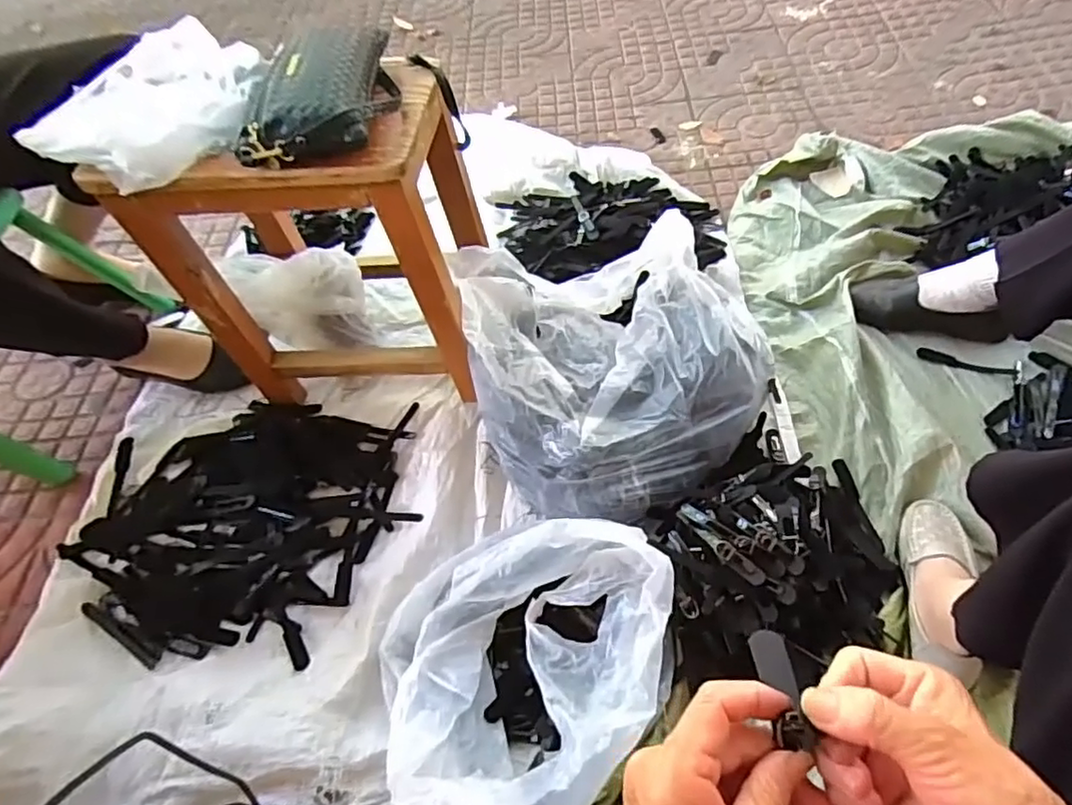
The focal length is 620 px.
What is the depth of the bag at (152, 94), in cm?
63.4
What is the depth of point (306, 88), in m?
0.601
